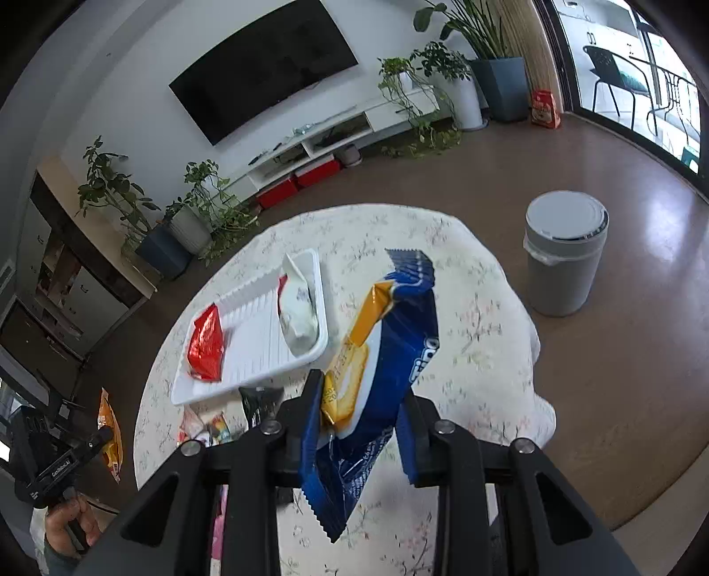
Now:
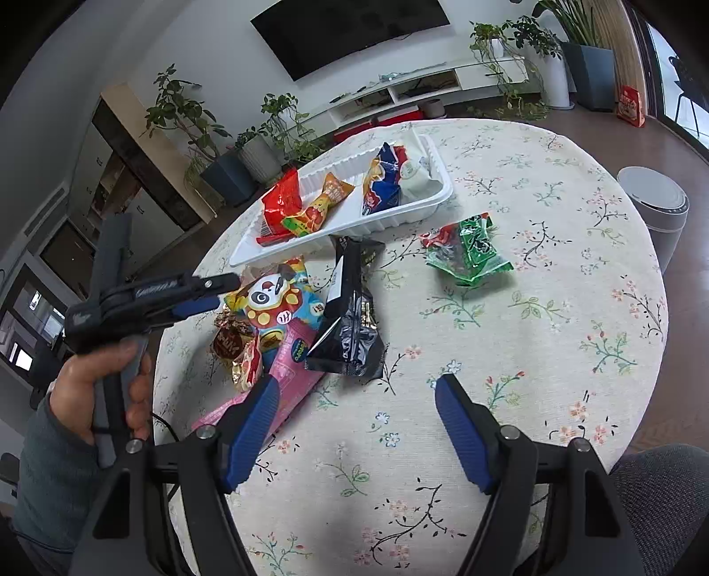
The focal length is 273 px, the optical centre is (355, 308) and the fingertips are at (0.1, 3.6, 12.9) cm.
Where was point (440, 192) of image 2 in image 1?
[315, 344]
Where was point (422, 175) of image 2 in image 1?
[293, 332]
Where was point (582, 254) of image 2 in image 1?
[442, 389]
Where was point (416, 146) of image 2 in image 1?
[297, 276]
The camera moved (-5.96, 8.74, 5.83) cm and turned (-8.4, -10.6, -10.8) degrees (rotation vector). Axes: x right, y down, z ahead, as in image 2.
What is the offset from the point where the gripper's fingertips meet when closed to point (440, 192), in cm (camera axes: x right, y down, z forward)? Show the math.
In image 1: (315, 344)
Lens distortion: too large to triangulate
Depth by eye ~ 19.6 cm
Right of the camera ~ 6.8 cm
Down from the camera ~ -9.3 cm
From the fingertips = (right, down, depth) - fingertips = (6.8, -9.3, 19.6) - (0.1, 3.6, 12.9) = (6.7, -12.9, 6.7) cm
Would the fingertips close on that exact spot? no
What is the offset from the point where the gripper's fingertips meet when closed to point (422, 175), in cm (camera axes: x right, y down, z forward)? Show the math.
In image 1: (293, 332)
Lens distortion: too large to triangulate
Depth by eye ~ 20.0 cm
Right of the camera ~ 5.5 cm
Down from the camera ~ -10.9 cm
From the fingertips = (right, down, depth) - fingertips = (5.5, -10.9, 20.0) - (0.1, 3.6, 12.9) = (5.4, -14.5, 7.1) cm
Would the fingertips close on that exact spot? no
